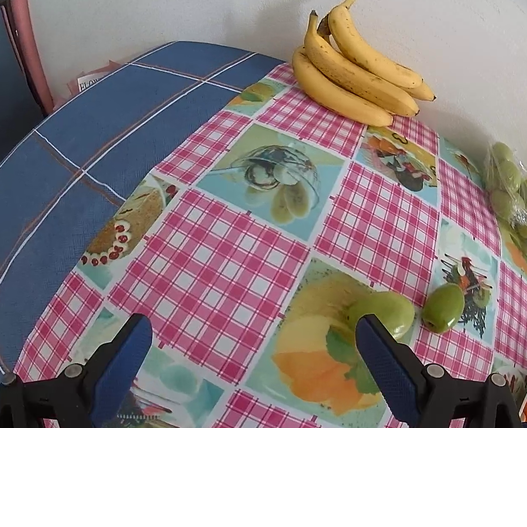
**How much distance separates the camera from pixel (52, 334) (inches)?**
Somewhere near 5.7 in.

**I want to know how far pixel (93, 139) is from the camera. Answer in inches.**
10.7 in, roughly.

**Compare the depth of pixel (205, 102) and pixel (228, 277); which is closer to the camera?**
Pixel (228, 277) is the nearer one.

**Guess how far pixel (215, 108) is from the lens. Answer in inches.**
The camera is 12.4 in from pixel (215, 108).

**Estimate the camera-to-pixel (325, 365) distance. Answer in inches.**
About 6.4 in.

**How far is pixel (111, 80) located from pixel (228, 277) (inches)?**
~16.3 in

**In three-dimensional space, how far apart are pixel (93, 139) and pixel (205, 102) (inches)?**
roughly 6.1 in

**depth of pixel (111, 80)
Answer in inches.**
Approximately 14.2 in.

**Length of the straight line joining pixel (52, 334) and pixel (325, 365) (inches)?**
Somewhere around 8.9 in.

